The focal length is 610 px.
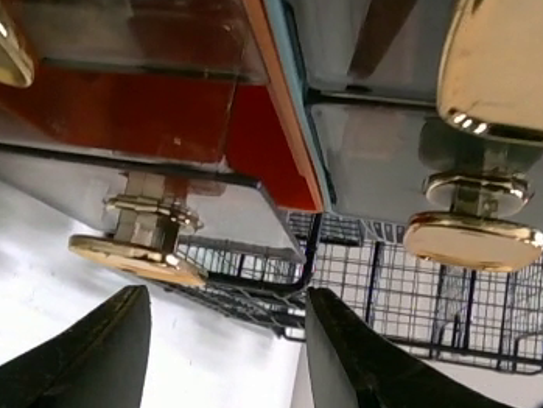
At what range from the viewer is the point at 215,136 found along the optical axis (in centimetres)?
10.4

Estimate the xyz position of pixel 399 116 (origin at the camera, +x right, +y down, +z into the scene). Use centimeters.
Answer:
(2.2, -1.5, 10.5)

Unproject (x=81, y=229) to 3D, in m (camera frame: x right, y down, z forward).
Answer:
(-0.061, 0.008, 0.192)

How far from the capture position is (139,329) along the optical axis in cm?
13.3

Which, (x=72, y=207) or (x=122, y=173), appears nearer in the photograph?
(x=122, y=173)

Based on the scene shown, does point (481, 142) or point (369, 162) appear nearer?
point (481, 142)

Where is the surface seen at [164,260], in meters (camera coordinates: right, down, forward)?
(-0.023, 0.012, 0.130)

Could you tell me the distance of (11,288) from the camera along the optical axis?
0.524ft

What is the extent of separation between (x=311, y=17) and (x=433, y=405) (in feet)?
0.171

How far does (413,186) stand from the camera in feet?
0.458

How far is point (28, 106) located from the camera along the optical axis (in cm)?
12.2

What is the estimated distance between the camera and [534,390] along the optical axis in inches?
29.17

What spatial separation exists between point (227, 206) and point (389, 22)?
0.174 ft

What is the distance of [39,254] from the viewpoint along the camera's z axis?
17.2 cm

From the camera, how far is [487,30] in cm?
5.7

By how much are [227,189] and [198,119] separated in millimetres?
13

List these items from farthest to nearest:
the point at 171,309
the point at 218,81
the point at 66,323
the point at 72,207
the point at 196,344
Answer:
the point at 196,344 → the point at 171,309 → the point at 66,323 → the point at 72,207 → the point at 218,81

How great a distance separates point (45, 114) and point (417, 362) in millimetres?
83

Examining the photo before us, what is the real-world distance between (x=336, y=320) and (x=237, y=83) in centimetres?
4.7

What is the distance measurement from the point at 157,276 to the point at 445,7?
9.9 cm

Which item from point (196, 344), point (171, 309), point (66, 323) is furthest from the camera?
point (196, 344)

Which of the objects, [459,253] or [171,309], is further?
[171,309]

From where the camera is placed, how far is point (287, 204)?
0.177 meters
